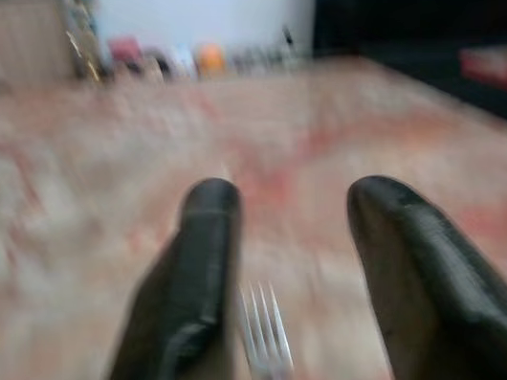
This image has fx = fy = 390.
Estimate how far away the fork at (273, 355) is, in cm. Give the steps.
Real span ≈ 2.6 cm
Edges: (247, 361), (290, 352)
Span in pixels = √((290 - 247)² + (361 - 352)²) = 44 px
Distance from the camera = focal length · real span / span in pixels = 390 · 2.6 / 44 = 23.0 cm
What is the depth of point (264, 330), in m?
0.236
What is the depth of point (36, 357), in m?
0.226
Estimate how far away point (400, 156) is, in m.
0.463
